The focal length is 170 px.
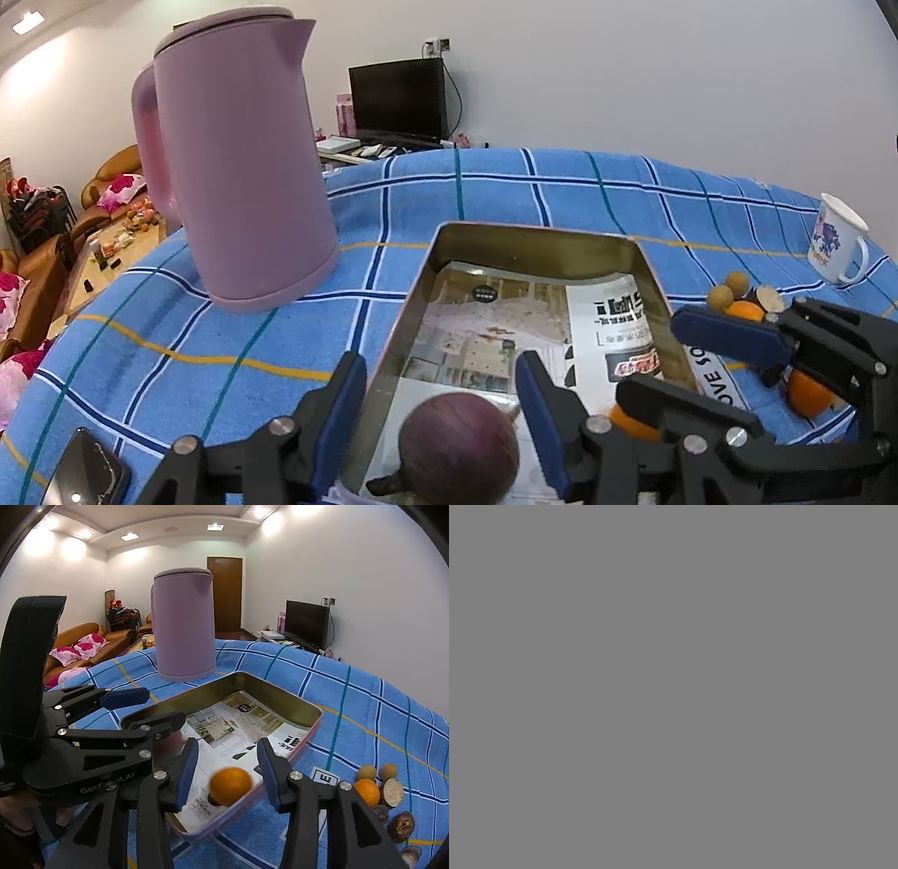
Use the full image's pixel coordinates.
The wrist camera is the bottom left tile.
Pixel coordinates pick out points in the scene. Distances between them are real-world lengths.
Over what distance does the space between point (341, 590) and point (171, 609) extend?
170.5 centimetres

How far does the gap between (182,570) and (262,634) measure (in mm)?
2181

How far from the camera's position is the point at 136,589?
3155mm

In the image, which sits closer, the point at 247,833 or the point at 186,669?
the point at 247,833

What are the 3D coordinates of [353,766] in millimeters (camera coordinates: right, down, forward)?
(163, 88, 162)

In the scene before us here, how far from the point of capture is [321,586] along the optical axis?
1.372 m

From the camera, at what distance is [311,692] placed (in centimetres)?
27.1

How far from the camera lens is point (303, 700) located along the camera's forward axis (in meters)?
0.206

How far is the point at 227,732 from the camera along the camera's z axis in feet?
0.725

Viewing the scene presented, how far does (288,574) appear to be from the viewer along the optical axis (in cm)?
188.0

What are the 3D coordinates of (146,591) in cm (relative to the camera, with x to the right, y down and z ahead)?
(-194.8, -255.9, 326.0)

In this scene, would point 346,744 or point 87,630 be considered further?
point 87,630

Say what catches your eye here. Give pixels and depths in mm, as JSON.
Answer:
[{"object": "orange", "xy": [231, 785], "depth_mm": 120}]

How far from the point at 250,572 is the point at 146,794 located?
4.267 metres

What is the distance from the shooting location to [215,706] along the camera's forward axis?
10.56 inches

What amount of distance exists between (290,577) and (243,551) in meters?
2.420

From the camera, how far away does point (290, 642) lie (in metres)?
1.872

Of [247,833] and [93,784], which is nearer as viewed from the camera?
[93,784]
